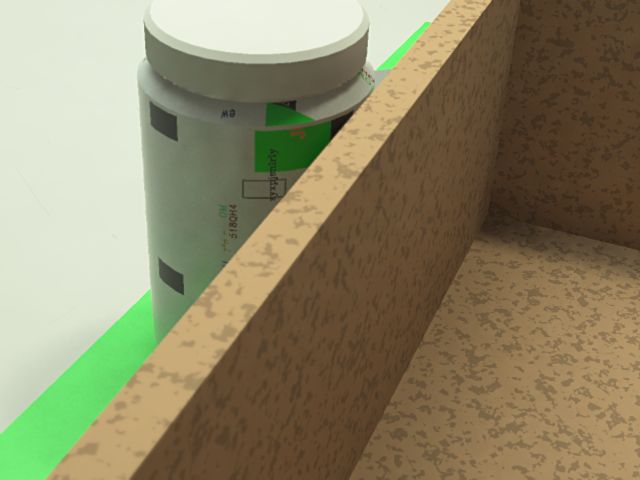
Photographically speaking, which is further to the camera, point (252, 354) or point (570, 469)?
point (570, 469)

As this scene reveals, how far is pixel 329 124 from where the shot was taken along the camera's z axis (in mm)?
310

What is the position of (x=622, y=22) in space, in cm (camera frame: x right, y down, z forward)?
(11.4, -8.2, 40.1)

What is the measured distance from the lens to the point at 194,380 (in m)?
0.198

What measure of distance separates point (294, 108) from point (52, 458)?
0.138 meters

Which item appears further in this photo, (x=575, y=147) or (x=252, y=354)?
(x=575, y=147)

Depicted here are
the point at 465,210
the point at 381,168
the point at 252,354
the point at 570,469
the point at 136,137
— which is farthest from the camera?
the point at 136,137

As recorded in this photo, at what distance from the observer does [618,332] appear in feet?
1.319

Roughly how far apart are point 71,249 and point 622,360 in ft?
0.732

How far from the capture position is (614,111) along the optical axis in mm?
421

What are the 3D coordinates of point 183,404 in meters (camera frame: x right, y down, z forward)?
(-0.025, 0.030, 0.192)

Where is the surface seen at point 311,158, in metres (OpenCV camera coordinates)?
(-0.002, -0.024, 0.313)

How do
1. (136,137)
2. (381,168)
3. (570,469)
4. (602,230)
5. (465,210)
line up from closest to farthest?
(381,168) < (570,469) < (465,210) < (602,230) < (136,137)

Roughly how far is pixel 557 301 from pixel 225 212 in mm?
159

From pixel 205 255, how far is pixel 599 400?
0.484 ft

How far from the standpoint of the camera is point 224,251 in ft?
1.073

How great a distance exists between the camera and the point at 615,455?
34.9 cm

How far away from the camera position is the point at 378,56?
0.611 meters

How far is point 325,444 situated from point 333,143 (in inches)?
3.33

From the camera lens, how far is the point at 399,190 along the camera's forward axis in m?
0.304

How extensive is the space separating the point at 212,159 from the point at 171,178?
19 mm

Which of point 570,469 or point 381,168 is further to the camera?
point 570,469

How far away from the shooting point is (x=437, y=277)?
15.44 inches
